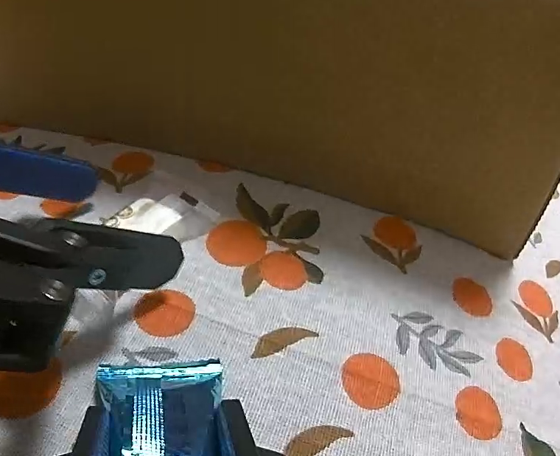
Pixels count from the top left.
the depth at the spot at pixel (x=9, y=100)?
roughly 0.225 metres
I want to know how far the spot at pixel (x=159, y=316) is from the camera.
roughly 0.146 metres
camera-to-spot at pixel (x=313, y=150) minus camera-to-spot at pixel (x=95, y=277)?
roughly 0.089 metres
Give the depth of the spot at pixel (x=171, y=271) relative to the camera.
roughly 0.142 metres
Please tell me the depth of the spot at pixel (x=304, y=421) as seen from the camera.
roughly 0.126 metres
